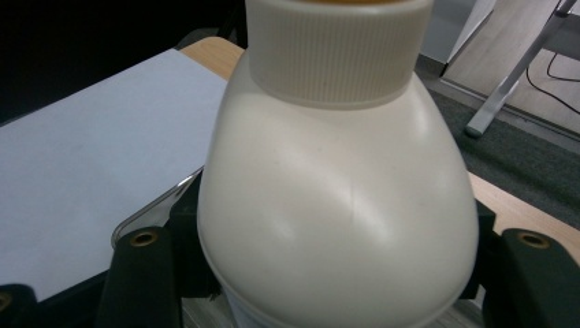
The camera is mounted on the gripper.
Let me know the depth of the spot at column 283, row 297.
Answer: 5.7 cm or so.
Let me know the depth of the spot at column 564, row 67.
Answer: 151.4 cm or so.
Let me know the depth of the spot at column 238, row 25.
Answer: 141.0 cm or so.
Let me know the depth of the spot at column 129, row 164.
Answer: 29.7 cm or so.
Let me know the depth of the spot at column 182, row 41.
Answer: 142.8 cm or so.
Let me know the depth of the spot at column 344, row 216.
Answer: 5.7 cm or so.
